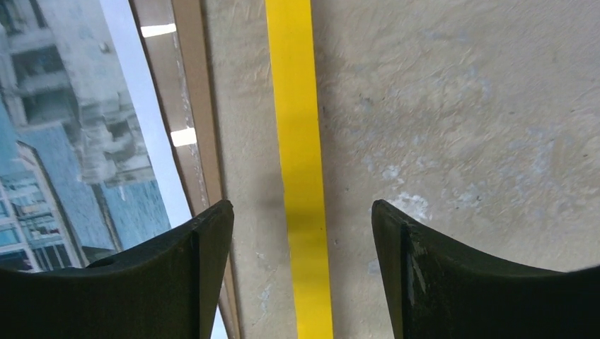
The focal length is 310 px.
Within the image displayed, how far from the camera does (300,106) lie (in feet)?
0.479

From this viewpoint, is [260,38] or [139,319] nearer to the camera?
[139,319]

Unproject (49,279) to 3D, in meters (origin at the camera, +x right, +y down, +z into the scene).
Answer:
(-0.036, 0.015, 0.043)

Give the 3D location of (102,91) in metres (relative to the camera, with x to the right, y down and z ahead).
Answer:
(-0.105, -0.043, 0.157)

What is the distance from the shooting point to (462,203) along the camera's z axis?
0.575 ft

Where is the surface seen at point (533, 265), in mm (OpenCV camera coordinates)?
(138, 55, 184)

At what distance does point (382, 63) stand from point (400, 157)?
0.051 metres

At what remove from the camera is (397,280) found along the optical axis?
109 mm

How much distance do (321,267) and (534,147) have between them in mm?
135

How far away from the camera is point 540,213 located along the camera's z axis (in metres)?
0.176

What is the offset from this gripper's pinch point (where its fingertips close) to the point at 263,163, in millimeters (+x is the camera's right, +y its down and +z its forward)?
(-22, -21, 20)

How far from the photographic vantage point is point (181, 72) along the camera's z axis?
0.157 m

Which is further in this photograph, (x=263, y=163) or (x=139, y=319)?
(x=263, y=163)

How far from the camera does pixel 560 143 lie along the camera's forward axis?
167mm

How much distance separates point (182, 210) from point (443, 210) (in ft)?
0.485

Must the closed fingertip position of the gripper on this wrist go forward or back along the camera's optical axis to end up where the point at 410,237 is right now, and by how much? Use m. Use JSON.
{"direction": "back", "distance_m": 0.053}

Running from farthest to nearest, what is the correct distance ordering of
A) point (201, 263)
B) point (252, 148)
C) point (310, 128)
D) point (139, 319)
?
point (252, 148) > point (310, 128) > point (201, 263) > point (139, 319)

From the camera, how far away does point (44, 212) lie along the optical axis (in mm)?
172

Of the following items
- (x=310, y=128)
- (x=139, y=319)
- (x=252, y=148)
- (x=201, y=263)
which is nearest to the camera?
(x=139, y=319)

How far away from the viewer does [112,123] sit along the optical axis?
0.527 ft

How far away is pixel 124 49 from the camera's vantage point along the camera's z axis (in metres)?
0.152

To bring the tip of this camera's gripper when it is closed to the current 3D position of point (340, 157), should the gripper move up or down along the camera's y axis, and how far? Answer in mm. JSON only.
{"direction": "up", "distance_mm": 25}

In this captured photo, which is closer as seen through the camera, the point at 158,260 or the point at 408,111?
the point at 158,260

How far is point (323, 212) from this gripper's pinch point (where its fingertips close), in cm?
1.3

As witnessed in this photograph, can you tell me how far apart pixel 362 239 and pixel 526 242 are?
0.320ft

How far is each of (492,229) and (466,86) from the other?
0.085 metres

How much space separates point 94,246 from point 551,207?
265mm
